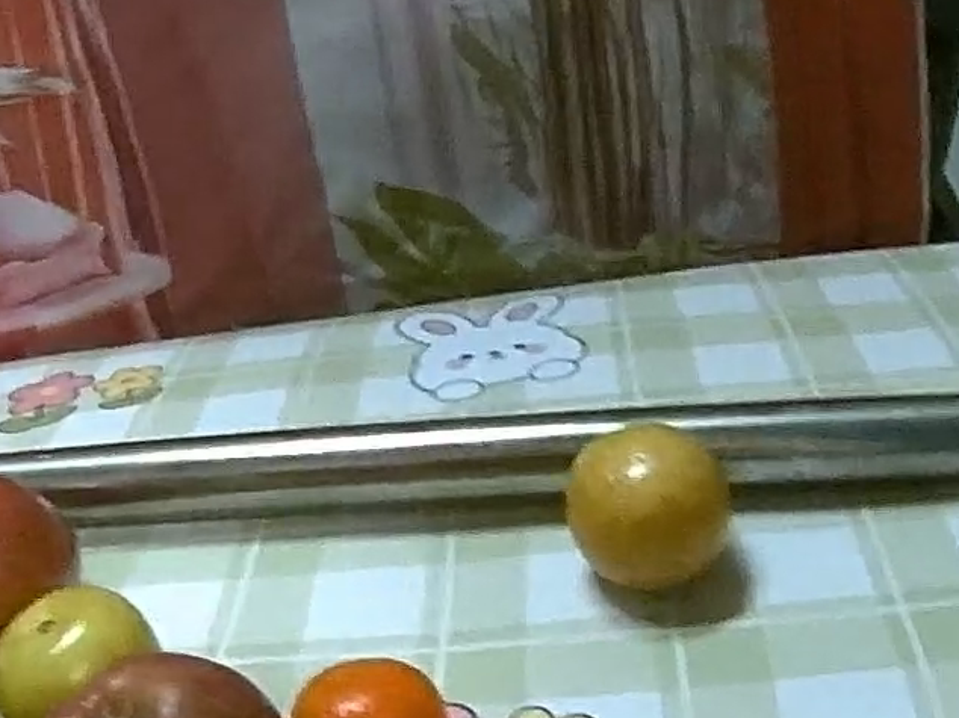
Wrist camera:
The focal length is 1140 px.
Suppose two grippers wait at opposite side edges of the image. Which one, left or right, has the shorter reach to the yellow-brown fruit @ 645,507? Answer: right
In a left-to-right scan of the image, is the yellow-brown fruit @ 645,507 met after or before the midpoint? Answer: after
